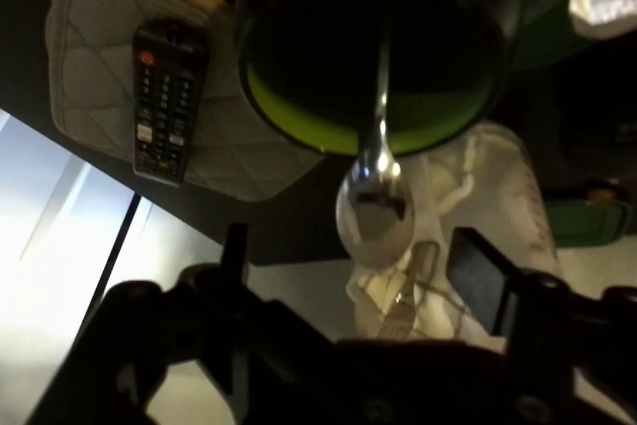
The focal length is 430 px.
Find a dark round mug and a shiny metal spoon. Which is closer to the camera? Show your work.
Dark round mug: at (307, 40), depth ~ 15.4 cm
Shiny metal spoon: at (373, 201), depth ~ 18.5 cm
Compare the depths: 15.4 < 18.5
Closer to the camera: dark round mug
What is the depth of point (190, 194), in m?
0.520
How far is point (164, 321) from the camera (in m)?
0.112
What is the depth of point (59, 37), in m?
0.308
